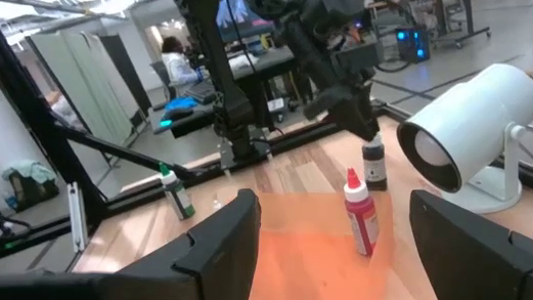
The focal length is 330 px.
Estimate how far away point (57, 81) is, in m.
3.38
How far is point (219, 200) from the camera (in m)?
0.68
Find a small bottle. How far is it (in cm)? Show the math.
Location: (360, 206)
Edges: (349, 214), (374, 207)
Apparent size = sqrt((374 - 349)**2 + (214 - 207)**2) = 26 px
Physical size ~ 3.2 cm
Distance from the camera = focal length * physical size / apparent size = 330 * 3.2 / 26 = 40.6 cm
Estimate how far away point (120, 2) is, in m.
4.13
